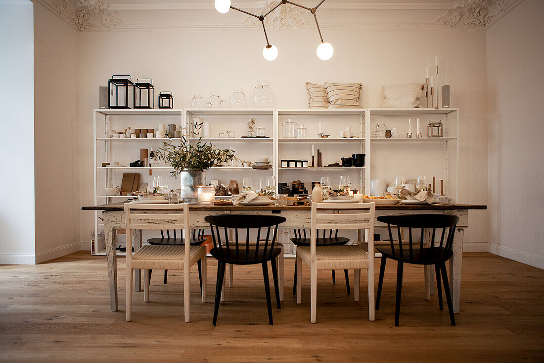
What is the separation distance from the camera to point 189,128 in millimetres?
4812

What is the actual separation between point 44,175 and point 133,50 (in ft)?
7.33

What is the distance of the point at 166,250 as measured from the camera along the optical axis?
248 centimetres

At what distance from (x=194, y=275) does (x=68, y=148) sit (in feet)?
9.22

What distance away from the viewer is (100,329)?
2223 millimetres

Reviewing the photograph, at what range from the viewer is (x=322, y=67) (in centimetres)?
495

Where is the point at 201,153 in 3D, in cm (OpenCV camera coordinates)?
(-61, -24, 281)

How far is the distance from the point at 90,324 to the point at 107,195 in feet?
8.71

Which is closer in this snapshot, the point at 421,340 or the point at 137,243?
the point at 421,340

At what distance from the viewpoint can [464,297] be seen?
287cm

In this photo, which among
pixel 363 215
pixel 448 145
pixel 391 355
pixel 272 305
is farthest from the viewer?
pixel 448 145

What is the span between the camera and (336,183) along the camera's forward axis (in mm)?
4863

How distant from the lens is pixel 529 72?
3988mm

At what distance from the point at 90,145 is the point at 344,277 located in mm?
4154

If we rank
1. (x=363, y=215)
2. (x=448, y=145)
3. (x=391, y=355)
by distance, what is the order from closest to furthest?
(x=391, y=355) < (x=363, y=215) < (x=448, y=145)

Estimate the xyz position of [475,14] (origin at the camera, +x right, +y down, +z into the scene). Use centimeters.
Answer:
(297, -244, 475)

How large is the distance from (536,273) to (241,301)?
328 cm

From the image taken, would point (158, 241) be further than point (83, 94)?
No

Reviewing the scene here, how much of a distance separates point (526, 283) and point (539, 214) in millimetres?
1078

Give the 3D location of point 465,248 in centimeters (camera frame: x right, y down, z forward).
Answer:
(289, 100, 486)

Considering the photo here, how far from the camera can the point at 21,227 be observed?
4.09 m

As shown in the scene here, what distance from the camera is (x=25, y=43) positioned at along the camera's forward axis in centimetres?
413
